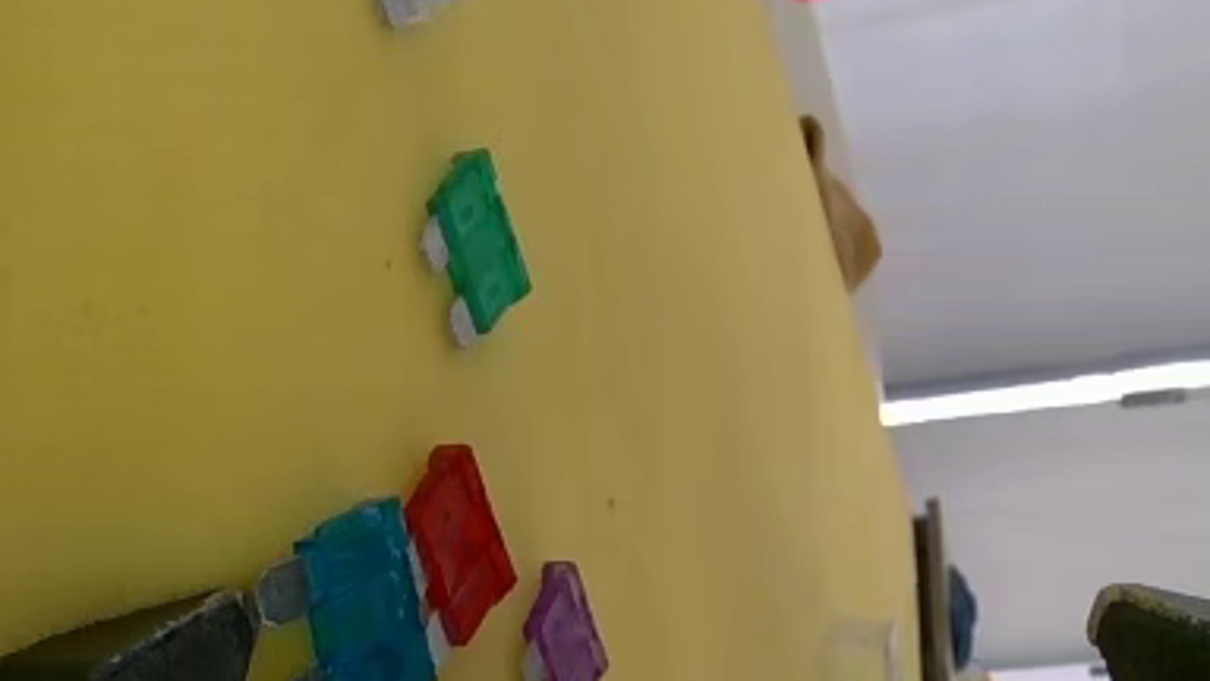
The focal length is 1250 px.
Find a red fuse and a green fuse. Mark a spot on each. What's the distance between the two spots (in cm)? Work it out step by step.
Red fuse: at (464, 543), depth ~ 14.0 cm
Green fuse: at (477, 241), depth ~ 15.4 cm
Gap in the image plane ~ 3.7 cm
Depth gap = 15.4 - 14.0 = 1.4 cm
Total distance = sqrt(gap in the image plane**2 + depth gap**2) = sqrt(3.7**2 + 1.4**2) = 4.0 cm
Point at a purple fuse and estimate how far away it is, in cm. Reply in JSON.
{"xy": [562, 638], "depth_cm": 16.5}
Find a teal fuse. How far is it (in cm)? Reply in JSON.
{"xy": [360, 610], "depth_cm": 11.5}
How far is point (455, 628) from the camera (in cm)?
13.8
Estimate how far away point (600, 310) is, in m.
0.213
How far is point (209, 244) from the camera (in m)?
0.106
